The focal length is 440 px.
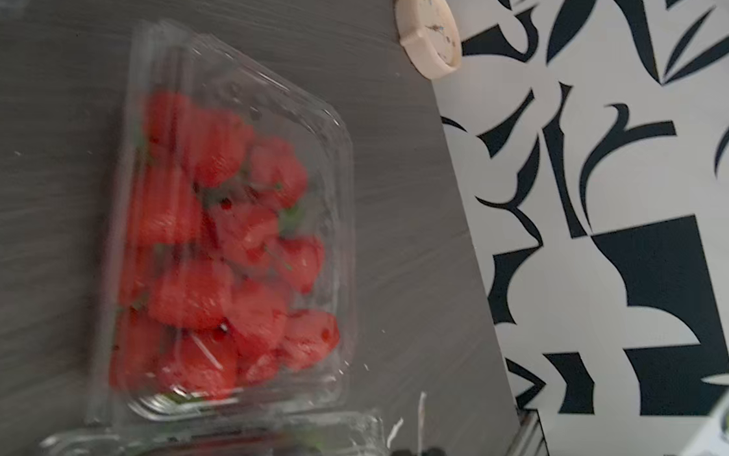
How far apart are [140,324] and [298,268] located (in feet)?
0.34

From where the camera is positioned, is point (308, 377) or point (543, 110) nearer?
point (308, 377)

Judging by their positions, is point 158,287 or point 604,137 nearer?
point 158,287

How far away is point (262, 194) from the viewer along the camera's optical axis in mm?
294

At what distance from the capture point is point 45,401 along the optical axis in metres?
0.24

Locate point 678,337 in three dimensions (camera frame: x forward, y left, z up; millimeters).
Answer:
(567, -443, -144)

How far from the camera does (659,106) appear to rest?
54.1 centimetres

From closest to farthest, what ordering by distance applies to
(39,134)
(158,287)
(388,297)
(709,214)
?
(158,287)
(39,134)
(388,297)
(709,214)

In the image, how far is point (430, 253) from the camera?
557 millimetres

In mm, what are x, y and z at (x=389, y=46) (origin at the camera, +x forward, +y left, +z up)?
(583, -36, 228)

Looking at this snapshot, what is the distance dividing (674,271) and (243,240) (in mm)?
578

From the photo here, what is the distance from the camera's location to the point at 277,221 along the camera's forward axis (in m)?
0.30

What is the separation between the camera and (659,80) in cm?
53.7

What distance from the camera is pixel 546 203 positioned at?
2.137 ft

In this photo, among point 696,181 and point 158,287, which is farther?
point 696,181

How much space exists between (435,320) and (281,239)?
29.4 centimetres

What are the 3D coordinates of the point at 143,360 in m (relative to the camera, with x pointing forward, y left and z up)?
(0.225, 0.107, -0.060)

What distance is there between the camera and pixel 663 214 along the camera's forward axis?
21.91 inches

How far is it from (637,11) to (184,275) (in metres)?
0.62

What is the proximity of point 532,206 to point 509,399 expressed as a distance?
283 millimetres

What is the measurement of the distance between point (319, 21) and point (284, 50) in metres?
0.08

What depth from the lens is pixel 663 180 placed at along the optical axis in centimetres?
55.1

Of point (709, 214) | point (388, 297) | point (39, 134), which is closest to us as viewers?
point (39, 134)
